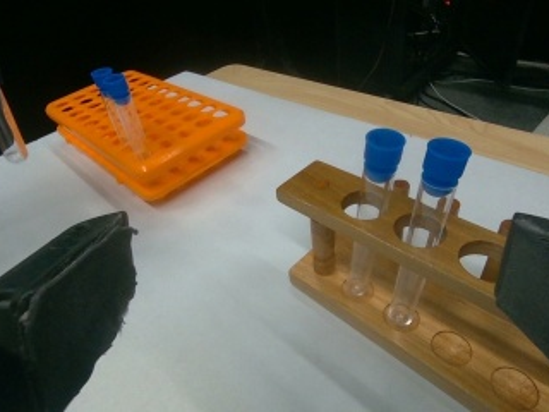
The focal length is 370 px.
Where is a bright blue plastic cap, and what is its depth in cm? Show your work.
Position in the image: (386, 141)
Endpoints: (374, 181), (388, 130)
Size in pixels = sqrt((388 - 374)^2 + (181 - 130)^2) = 53 px
Actual size ≈ 2.2 cm
Depth = focal length * actual size / size in pixels = 370 * 2.2 / 53 = 15.4 cm
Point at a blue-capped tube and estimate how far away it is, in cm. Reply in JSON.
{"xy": [448, 151], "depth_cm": 14.2}
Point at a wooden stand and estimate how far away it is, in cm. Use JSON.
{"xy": [467, 347], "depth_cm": 19.4}
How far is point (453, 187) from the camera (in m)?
0.149
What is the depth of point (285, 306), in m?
0.246
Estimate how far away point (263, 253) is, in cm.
28.5
